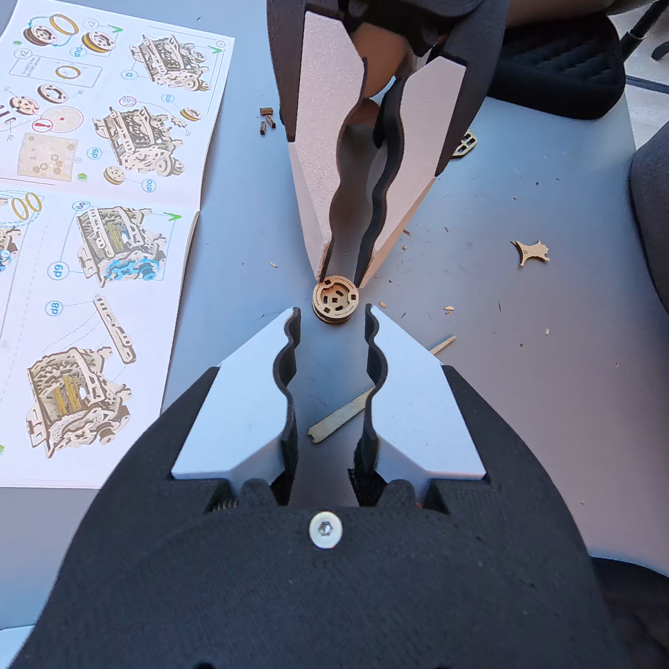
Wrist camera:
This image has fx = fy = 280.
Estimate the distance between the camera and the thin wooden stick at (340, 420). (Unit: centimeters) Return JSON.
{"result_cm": 15.1}
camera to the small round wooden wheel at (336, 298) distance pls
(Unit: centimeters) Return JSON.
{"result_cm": 16.5}
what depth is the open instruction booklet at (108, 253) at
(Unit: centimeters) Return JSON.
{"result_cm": 15.3}
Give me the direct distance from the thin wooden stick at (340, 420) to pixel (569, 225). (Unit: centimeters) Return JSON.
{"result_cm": 22.3}
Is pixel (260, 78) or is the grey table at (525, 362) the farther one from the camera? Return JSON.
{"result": "pixel (260, 78)"}
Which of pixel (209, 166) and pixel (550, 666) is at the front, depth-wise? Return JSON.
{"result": "pixel (550, 666)"}
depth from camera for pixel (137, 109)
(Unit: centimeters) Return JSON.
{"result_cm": 18.0}
